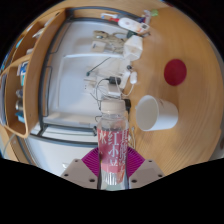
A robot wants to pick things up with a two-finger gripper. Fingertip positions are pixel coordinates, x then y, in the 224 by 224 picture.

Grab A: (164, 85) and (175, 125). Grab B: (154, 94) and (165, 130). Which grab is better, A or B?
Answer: B

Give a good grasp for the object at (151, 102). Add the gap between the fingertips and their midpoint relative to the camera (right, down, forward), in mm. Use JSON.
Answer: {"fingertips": [[154, 133], [159, 95]], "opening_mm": 90, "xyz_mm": [105, 6, 184]}

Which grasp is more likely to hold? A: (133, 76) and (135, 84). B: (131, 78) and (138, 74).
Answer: B

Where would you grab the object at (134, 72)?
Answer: [[135, 70], [135, 85]]

